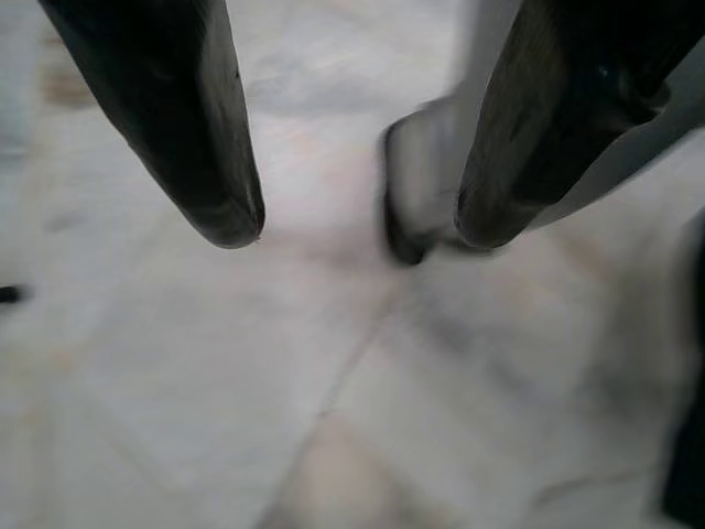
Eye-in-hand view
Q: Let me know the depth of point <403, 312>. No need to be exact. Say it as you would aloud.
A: fifty-eight centimetres
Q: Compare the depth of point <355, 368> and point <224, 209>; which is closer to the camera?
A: point <224, 209>
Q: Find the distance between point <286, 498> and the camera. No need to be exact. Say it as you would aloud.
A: fifty-eight centimetres
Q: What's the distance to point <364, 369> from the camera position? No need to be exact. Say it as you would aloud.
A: fifty-eight centimetres
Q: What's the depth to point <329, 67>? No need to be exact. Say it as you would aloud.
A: fifty-nine centimetres
